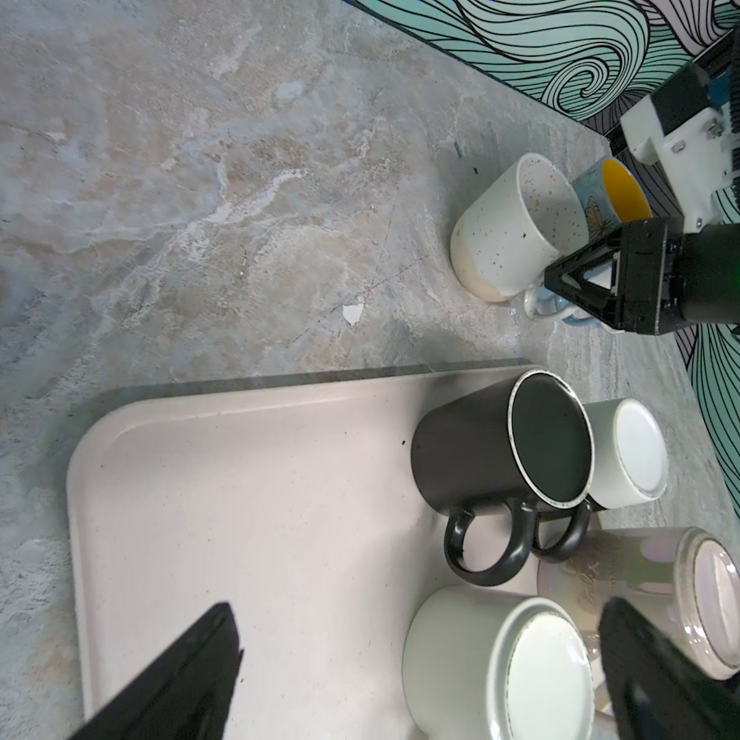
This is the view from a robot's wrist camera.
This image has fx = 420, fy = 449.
> Would a move to the left bring the gripper in line with the black handle at [510, 563]? Answer yes or no.
No
> Could you estimate how far the white mug at [522, 224] is from the camera?
The white mug at [522, 224] sits about 0.317 metres away.
> How far to the side of the end effector does the black mug at [502, 448] lie?
From here, 0.049 metres to the right.
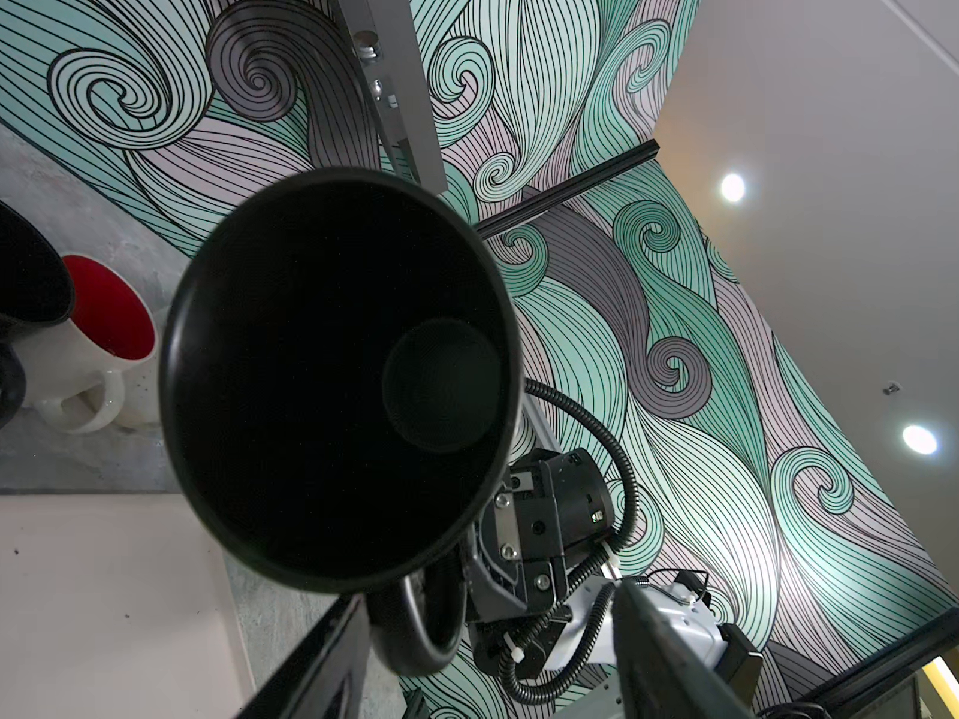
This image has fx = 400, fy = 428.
> Would a move to the left bring the gripper in line with the handle at [51, 410]? Answer yes or no.
Yes
> Could you estimate how far the mug at [79, 355] is from the camera?
The mug at [79, 355] sits about 0.274 metres away.
> How far to the side of the end effector does the mug at [79, 355] lie?
From here, 0.275 metres to the left.
